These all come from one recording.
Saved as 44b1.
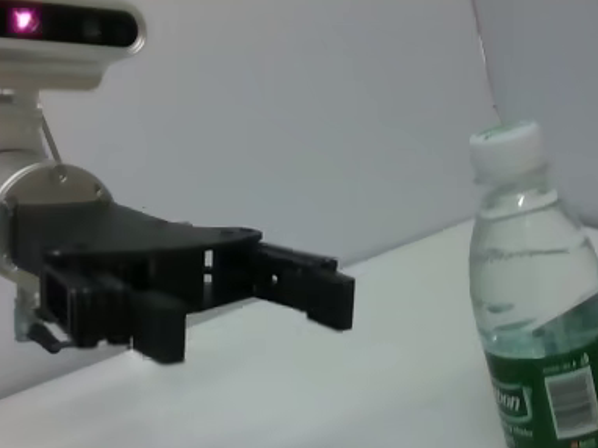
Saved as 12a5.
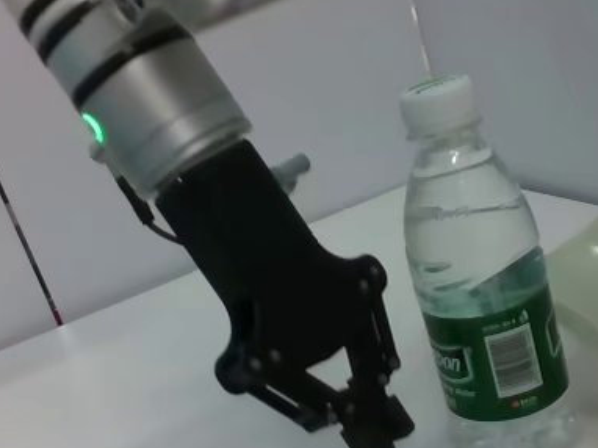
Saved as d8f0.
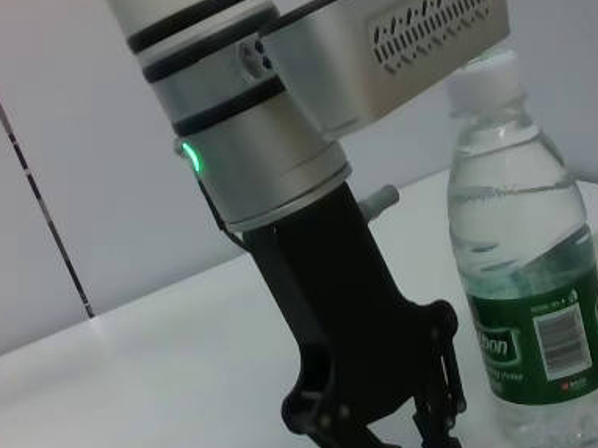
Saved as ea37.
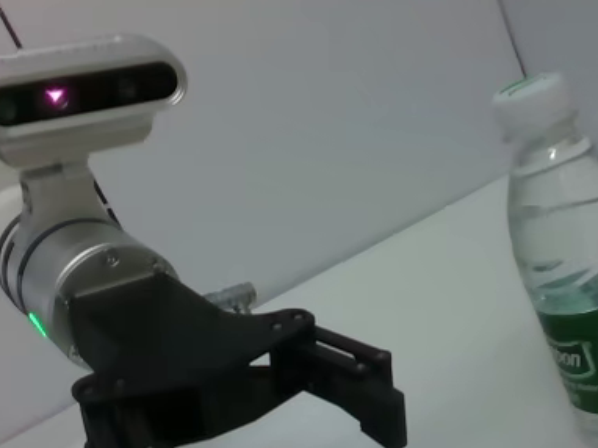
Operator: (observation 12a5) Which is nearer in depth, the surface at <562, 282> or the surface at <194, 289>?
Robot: The surface at <562, 282>.
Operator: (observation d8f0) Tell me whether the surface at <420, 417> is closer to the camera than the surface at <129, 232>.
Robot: Yes.
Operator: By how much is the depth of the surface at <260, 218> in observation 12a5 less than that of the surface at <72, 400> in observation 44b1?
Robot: 39.2 cm.
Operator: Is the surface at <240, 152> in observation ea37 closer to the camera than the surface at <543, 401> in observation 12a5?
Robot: No.
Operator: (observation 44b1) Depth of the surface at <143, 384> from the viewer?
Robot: 75.5 cm.
